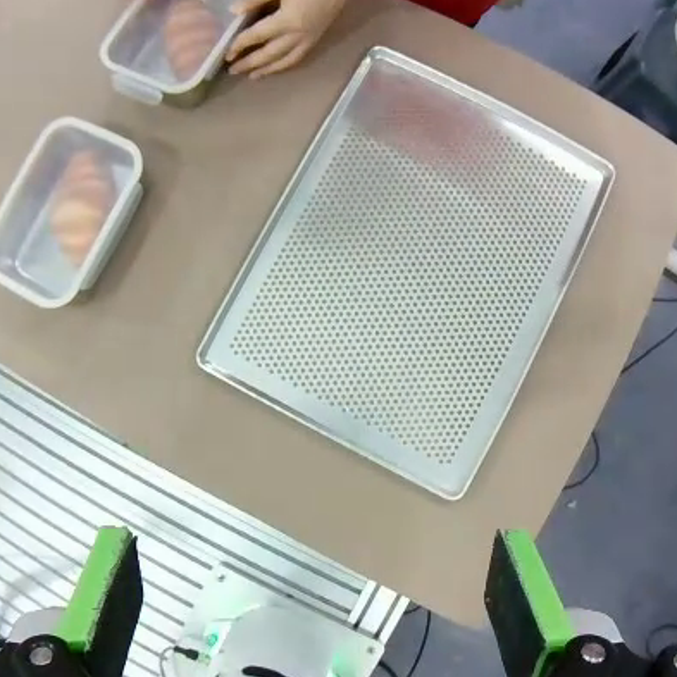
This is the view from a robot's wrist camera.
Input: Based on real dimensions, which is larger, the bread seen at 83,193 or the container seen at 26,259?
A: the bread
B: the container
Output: B: the container
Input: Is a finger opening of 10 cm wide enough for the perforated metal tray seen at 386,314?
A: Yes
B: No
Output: B: No
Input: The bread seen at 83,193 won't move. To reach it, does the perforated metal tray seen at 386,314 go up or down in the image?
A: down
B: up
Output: B: up
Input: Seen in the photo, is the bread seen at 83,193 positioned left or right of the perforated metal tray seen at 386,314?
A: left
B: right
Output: A: left
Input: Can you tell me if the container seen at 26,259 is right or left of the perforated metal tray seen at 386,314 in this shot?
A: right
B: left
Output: B: left
